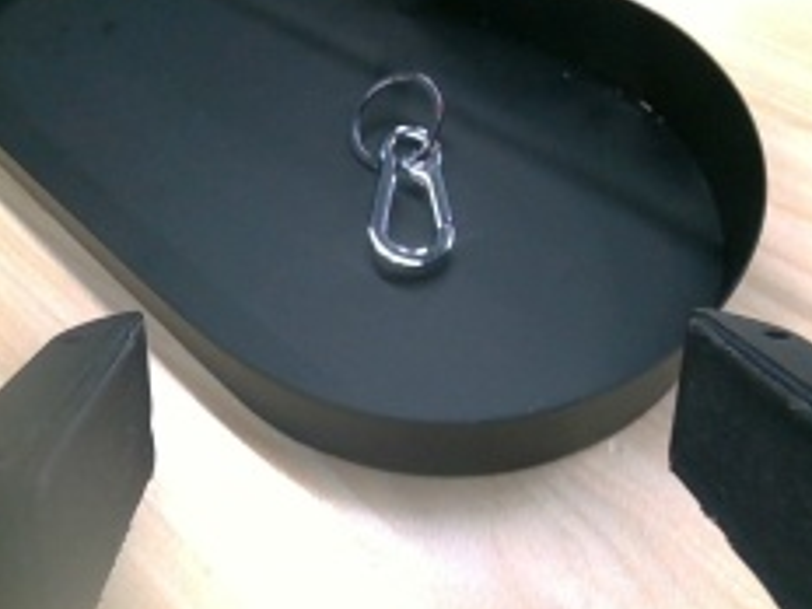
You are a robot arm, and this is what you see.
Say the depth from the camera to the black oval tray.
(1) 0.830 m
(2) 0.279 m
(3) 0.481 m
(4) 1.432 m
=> (2)
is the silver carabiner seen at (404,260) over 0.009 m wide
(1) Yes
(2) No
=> (1)
